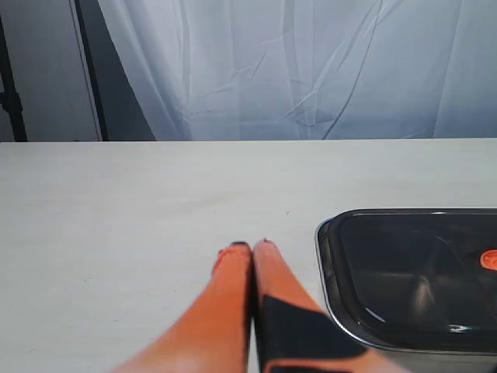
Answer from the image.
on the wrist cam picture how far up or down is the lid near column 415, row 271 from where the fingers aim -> 11.7 centimetres down
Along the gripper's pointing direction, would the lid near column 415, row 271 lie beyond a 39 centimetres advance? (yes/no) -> no
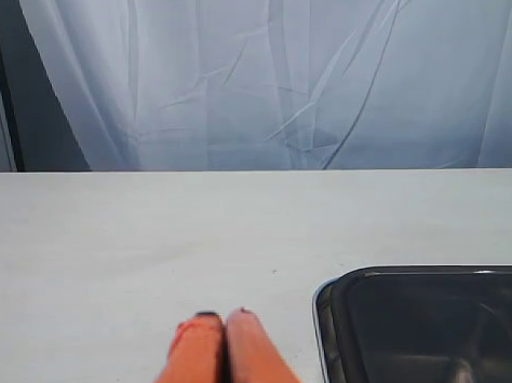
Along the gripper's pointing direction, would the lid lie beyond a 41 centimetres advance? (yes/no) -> no
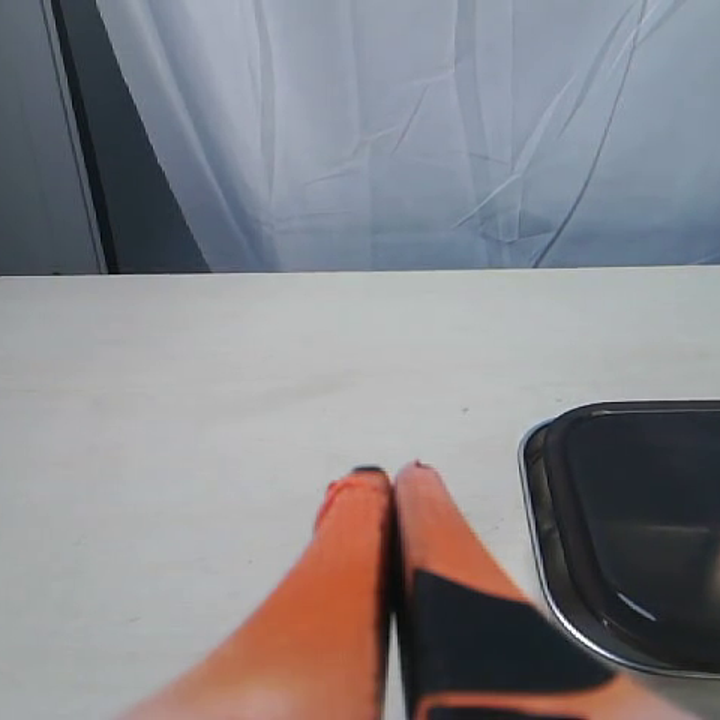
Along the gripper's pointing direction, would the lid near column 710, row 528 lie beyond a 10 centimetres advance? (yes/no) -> yes
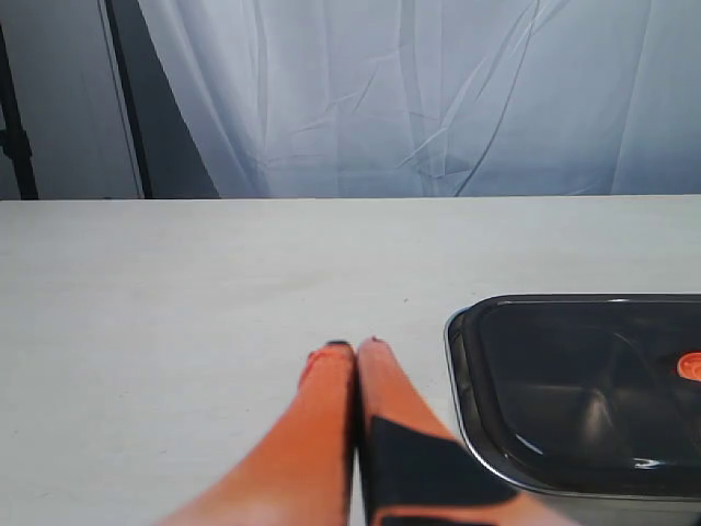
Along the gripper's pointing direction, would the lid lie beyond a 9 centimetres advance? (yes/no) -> yes
